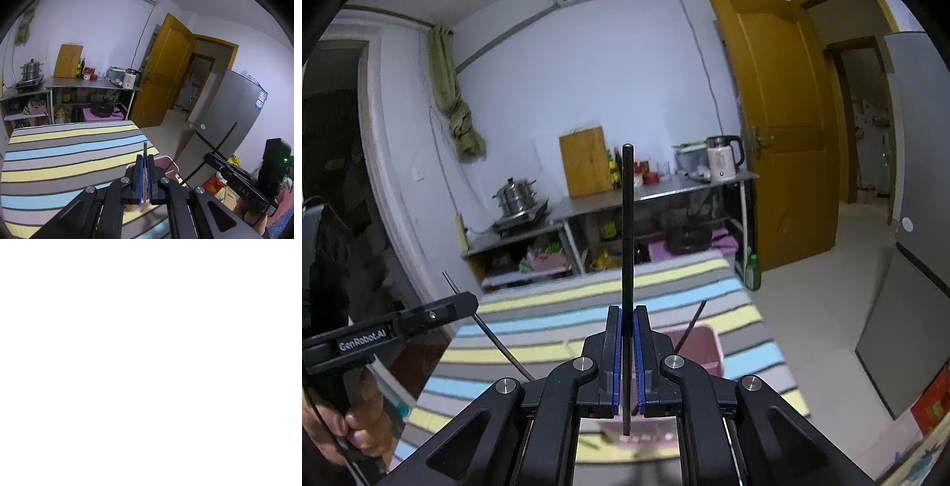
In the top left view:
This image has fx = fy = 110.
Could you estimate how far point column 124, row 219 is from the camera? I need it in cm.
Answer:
25.3 centimeters
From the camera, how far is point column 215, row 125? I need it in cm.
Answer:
98.2 centimeters
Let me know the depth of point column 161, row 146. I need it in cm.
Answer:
180.4 centimeters
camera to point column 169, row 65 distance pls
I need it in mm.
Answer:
1544 millimeters
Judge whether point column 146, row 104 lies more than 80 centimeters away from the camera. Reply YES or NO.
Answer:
YES
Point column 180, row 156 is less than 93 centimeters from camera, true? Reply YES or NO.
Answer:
NO
